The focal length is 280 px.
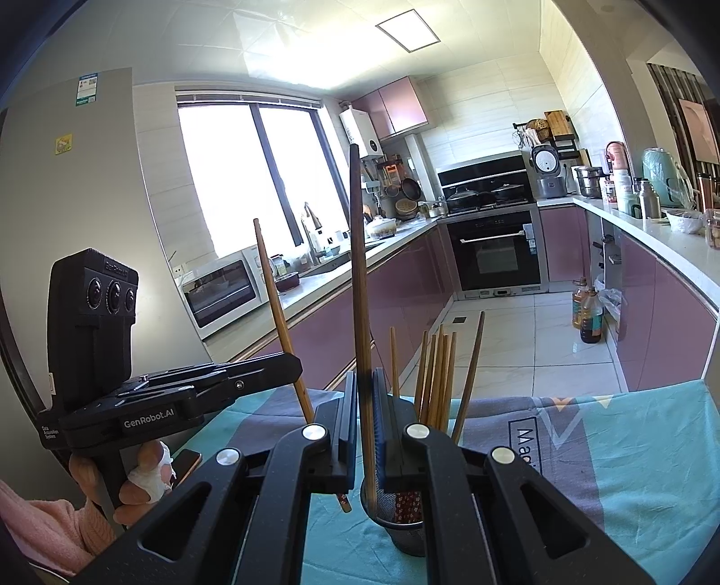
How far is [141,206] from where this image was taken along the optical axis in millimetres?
454

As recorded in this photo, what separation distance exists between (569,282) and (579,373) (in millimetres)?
1044

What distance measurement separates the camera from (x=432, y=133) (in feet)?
7.405

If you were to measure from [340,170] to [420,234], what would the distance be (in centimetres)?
96.6

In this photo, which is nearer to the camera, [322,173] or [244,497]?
[244,497]

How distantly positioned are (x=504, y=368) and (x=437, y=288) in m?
0.920

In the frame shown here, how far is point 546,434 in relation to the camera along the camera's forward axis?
10.10 inches

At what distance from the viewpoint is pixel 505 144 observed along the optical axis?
6.417 feet

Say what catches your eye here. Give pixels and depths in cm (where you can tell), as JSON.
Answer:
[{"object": "light chopstick", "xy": [279, 315]}, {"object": "phone", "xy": [186, 461], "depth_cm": 39.4}, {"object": "holder", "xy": [402, 526], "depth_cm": 15.4}, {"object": "dark brown chopstick", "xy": [360, 279], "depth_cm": 10.5}]

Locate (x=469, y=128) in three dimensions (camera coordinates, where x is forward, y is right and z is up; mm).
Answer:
(2055, 1013, 1741)

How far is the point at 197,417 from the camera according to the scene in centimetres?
10.1

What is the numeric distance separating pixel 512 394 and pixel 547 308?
0.939m

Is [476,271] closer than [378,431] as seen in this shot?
No

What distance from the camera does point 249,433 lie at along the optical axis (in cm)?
44.7

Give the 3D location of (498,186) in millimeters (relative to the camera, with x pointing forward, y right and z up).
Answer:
(1996, 1174, 1073)

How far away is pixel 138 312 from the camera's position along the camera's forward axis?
455 mm

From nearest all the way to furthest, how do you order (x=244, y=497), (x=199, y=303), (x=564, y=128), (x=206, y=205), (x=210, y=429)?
(x=244, y=497) < (x=210, y=429) < (x=199, y=303) < (x=206, y=205) < (x=564, y=128)

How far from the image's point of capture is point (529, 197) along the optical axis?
1.863 meters
